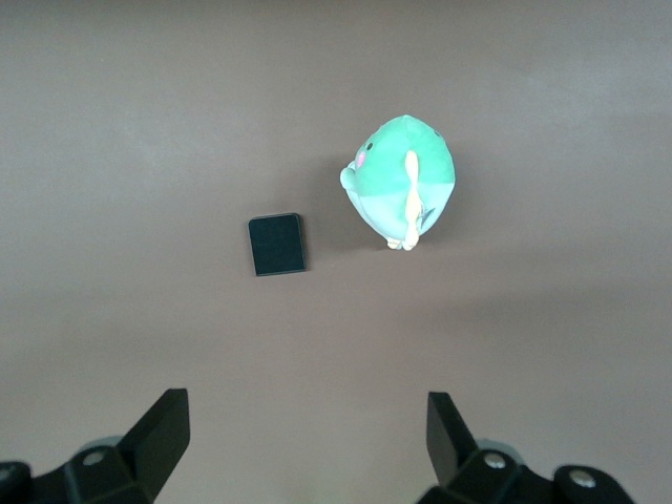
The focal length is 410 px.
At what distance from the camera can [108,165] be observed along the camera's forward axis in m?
0.573

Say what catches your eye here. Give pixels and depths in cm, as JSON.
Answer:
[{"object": "phone", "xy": [278, 243], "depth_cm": 58.3}]

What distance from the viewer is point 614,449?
630mm

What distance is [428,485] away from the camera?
2.135 feet

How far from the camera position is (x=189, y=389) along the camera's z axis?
0.631 meters

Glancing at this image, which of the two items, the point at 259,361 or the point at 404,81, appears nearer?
the point at 404,81

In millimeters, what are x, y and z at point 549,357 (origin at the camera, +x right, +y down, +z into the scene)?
(318, 156, 607)

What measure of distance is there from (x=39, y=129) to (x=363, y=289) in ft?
1.680

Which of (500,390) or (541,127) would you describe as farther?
(500,390)

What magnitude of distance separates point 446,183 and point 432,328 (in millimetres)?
273

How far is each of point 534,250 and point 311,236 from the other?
0.321 meters

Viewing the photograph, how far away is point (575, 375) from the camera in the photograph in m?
0.611

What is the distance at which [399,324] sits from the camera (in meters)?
0.605

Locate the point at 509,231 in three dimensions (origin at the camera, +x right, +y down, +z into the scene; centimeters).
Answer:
(24.3, -3.1, 57.6)

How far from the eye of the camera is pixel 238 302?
0.605 m

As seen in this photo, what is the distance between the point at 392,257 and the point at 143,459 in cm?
49.3

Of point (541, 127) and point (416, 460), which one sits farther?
point (416, 460)

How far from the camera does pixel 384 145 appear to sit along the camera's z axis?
0.398 metres
